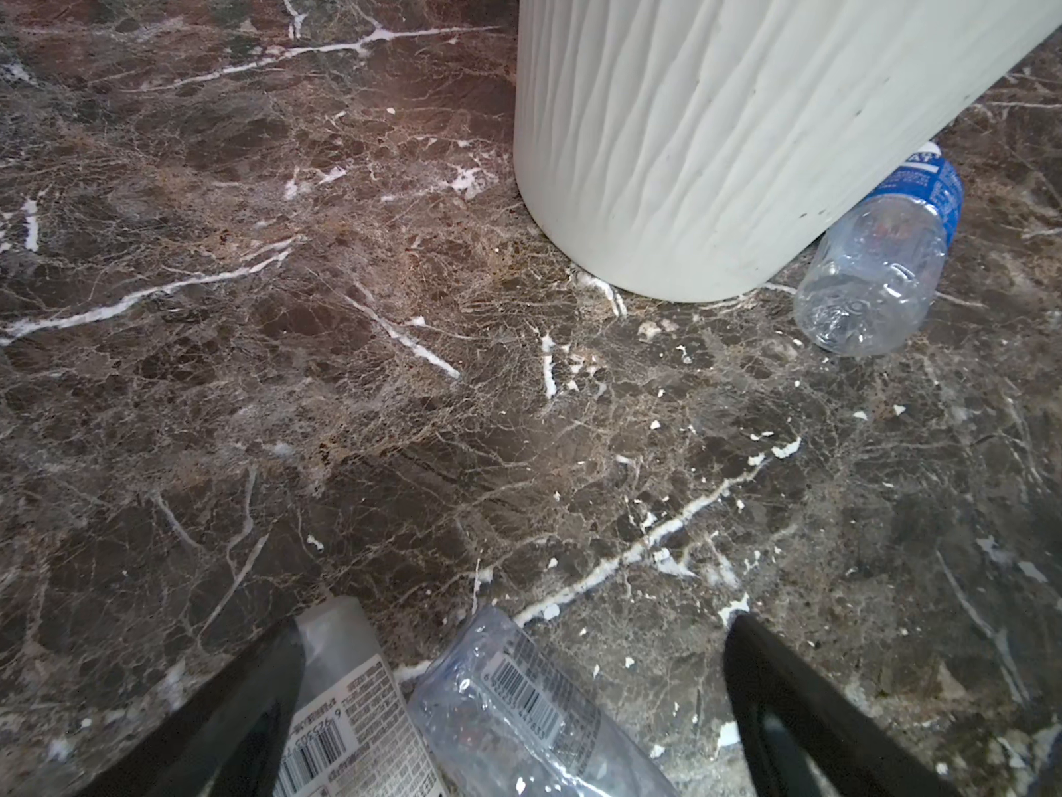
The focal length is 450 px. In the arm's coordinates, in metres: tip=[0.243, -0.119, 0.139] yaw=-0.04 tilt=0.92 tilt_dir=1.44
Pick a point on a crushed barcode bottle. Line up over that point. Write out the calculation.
Crushed barcode bottle: at (520, 737)
Where the gripper would land: (482, 631)
Error right in the picture ≈ 0.013 m
Error up in the picture ≈ -0.029 m
Picture right, in the arm's axes = (cos(yaw), sin(yaw)) = (cos(-0.04), sin(-0.04)) = (0.999, -0.040)
Picture up, in the arm's axes = (-sin(yaw), cos(yaw)) = (0.040, 0.999)
Move = error right × picture right + error up × picture up = 0.013 × (0.999, -0.040) + (-0.029) × (0.040, 0.999) = (0.012, -0.029) m
Goal = tip + move = (0.243, -0.119) + (0.012, -0.029) = (0.255, -0.148) m
Length of the move = √(0.012² + (-0.029)²) = 0.031 m
Lined up before moving (within 0.02 m)? 0.031 ≥ 0.02, so no
